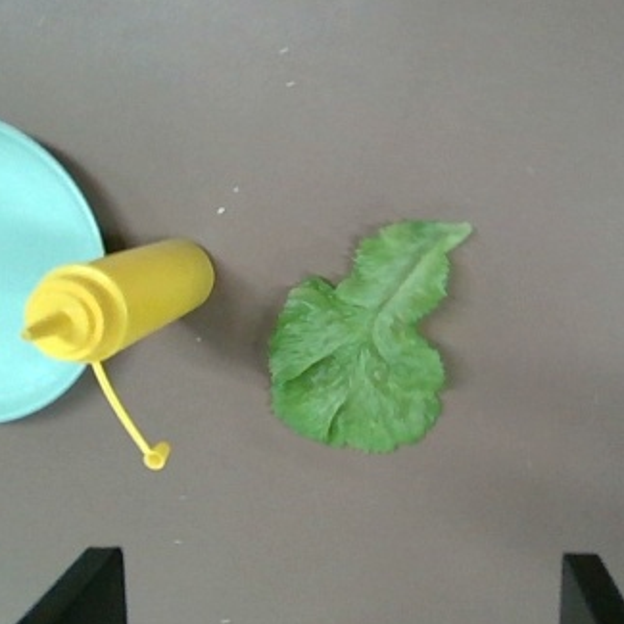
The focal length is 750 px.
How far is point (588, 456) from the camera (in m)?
0.49
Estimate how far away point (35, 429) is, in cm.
50.9
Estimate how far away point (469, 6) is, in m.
0.44
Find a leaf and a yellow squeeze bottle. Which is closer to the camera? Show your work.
Leaf: at (358, 377), depth ≈ 47.7 cm
Yellow squeeze bottle: at (89, 310), depth ≈ 33.1 cm
Depths: 33.1 < 47.7
Answer: yellow squeeze bottle
